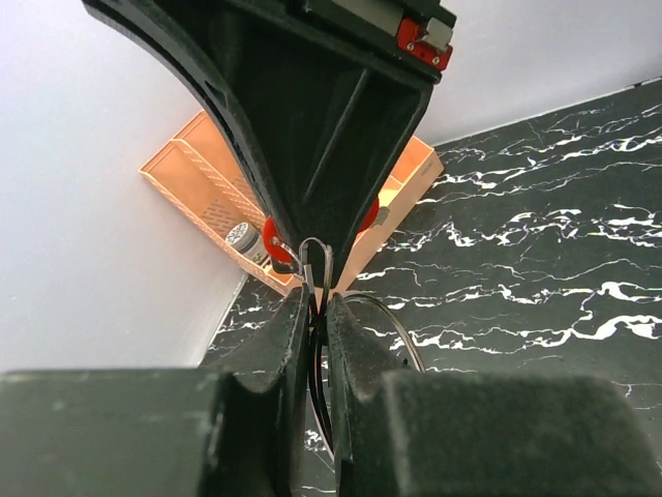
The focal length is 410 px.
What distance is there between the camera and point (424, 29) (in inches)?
4.43

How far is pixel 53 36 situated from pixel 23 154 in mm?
199

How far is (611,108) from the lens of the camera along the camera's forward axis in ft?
1.78

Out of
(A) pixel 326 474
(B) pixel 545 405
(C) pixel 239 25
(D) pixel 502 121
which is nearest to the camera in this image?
(B) pixel 545 405

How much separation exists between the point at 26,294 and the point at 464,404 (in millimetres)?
687

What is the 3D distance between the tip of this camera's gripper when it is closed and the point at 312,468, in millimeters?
371

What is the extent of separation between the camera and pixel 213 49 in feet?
0.35

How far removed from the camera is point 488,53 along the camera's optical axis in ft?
2.05

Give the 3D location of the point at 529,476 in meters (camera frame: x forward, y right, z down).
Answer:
(0.029, 0.015, 0.016)

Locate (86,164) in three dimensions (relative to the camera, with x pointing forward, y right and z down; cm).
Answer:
(64.5, -38.1, -14.0)

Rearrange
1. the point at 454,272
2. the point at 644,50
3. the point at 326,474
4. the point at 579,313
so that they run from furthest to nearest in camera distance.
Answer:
the point at 644,50
the point at 454,272
the point at 326,474
the point at 579,313

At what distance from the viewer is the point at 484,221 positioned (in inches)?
21.32

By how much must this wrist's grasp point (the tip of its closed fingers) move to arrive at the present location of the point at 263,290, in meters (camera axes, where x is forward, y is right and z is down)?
(0.598, -0.109, 0.053)

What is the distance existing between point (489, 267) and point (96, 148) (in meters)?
0.63

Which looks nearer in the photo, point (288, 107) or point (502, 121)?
point (288, 107)

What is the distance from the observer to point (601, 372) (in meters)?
0.35

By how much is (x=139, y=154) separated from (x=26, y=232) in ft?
0.73

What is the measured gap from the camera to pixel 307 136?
0.13 metres

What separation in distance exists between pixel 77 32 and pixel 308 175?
72.7 cm

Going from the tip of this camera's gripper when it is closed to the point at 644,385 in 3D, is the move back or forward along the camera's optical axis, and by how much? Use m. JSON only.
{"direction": "forward", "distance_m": 0.175}

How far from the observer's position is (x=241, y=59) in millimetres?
111

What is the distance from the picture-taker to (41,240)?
0.59 metres

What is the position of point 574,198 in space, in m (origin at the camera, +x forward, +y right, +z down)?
(0.482, 0.301, -0.064)

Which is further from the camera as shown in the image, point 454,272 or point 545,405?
point 454,272

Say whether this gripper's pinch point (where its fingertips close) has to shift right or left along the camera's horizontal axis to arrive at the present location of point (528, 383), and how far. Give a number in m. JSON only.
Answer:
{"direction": "right", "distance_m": 0.019}

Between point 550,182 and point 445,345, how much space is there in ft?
0.85
